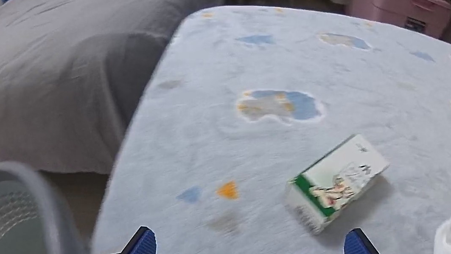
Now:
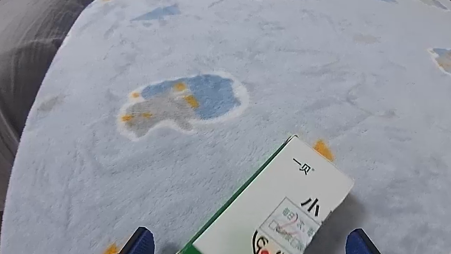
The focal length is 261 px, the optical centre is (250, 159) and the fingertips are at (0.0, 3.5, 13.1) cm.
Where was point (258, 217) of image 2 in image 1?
[336, 168]
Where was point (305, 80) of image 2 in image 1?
[362, 108]
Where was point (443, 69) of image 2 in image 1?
out of view
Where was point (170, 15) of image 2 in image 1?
[266, 43]
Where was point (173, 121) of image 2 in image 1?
[276, 116]
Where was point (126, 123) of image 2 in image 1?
[241, 110]
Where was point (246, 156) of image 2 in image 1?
[323, 144]
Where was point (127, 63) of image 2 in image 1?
[237, 71]
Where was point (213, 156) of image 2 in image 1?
[303, 141]
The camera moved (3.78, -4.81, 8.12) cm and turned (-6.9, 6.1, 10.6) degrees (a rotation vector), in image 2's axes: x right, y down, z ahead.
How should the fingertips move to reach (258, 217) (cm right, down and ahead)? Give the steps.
In image 1: (336, 168)
Lens distortion: small
With the camera's turn undone = (336, 168) rotated by (6.9, -6.1, -10.6) degrees = (304, 124)
Parallax in y = 124 - 217 = -93 px
Pixels from centre = 124 - 159 = -35 px
Depth = (focal length * move down - pixels from centre * move ahead) / parallax = (261 * (-4.81) - (-35) * 8.12) / (-93) = (-1255.41 - (-284.2)) / (-93) = -971.21 / (-93) = 10.4 cm
Right of the camera = (x - centre x) * depth / focal length = (258 - 250) * 10.4 / 261 = 0.3 cm
Down from the camera = (y - centre y) * depth / focal length = (217 - 159) * 10.4 / 261 = 2.3 cm
Offset = (right, down, depth) - fingertips = (0.3, 2.3, 10.4) - (0.0, 3.5, 13.1) = (0.3, -1.2, -2.7) cm
Is that point where the fingertips would close? maybe
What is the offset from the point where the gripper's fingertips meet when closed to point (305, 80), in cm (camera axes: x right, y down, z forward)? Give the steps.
In image 1: (362, 108)
Lens distortion: too large to triangulate
Estimated depth ≈ 18.3 cm
Right of the camera ≈ 4.0 cm
Down from the camera ≈ -5.8 cm
Offset = (right, down, depth) - fingertips = (4.0, -5.8, 18.3) - (0.0, 3.5, 13.1) = (4.0, -9.3, 5.2) cm
Is that point where the fingertips would close? no
